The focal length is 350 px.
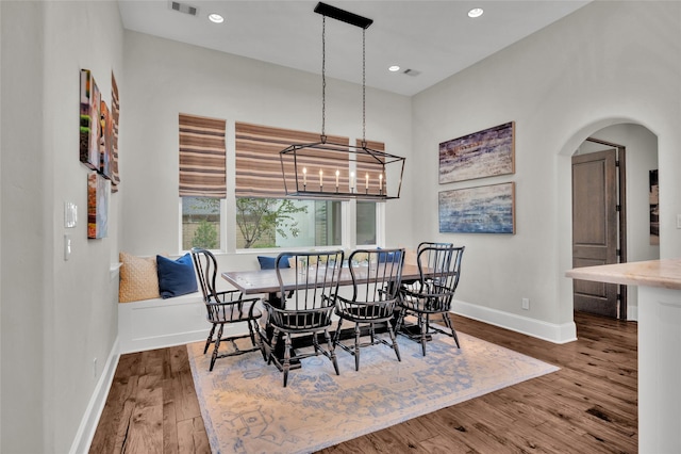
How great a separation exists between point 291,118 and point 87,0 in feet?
8.94

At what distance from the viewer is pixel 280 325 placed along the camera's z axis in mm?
2709

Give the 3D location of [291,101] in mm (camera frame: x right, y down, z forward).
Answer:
(-656, -1657, 4688)

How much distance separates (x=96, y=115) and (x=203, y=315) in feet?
7.31

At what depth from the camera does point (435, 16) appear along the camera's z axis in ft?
11.6

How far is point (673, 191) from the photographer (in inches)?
110

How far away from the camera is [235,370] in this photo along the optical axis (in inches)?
115

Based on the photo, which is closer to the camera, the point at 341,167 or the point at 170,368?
the point at 170,368

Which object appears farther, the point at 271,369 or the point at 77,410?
the point at 271,369

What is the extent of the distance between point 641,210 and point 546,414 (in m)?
3.48

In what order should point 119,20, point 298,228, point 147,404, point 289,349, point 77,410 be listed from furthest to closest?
point 298,228 > point 119,20 > point 289,349 > point 147,404 > point 77,410

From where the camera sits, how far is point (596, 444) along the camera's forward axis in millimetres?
1925

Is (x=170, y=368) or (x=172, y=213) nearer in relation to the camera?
(x=170, y=368)

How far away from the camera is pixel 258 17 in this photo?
355cm

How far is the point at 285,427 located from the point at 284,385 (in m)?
0.53

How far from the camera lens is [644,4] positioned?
2.96m

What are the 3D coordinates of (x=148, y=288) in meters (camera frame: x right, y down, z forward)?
(-1.91, 0.61, 3.51)

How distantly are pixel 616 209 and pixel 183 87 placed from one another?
551 cm

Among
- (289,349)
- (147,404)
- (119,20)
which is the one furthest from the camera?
(119,20)

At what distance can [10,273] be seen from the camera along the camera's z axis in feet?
4.27

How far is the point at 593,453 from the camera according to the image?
1854 millimetres

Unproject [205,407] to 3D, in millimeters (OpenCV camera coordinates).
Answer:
(-891, 1194, 2342)

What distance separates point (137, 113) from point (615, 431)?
4.82m
